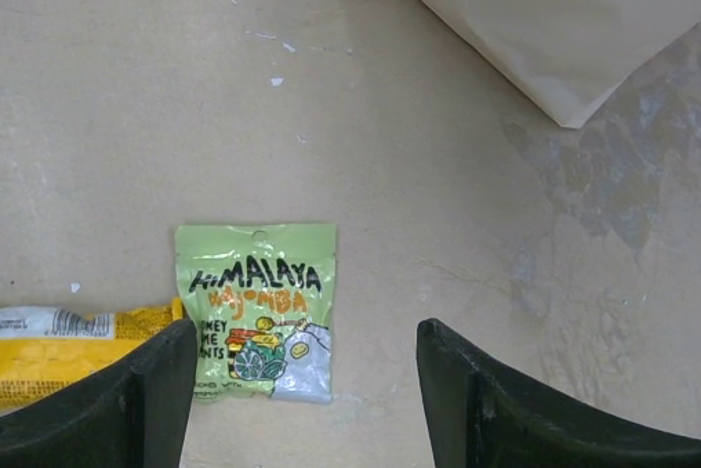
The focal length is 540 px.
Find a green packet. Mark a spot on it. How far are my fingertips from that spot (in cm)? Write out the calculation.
Where the fingertips would meet: pixel (305, 329), depth ≈ 15.0 cm
Green packet: pixel (255, 285), depth ≈ 30.0 cm
Forward = object depth − fingertip depth = 30.0 − 15.0 = 15.0 cm
Right of the fingertips ≈ -2.9 cm
Down from the fingertips ≈ -0.9 cm
Straight-line distance = √(forward² + right² + down²) = √(15.0² + (-2.9)² + (-0.9)²) = 15.3 cm
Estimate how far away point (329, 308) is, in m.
0.312
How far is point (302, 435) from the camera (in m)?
0.310
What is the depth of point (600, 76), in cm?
28.9
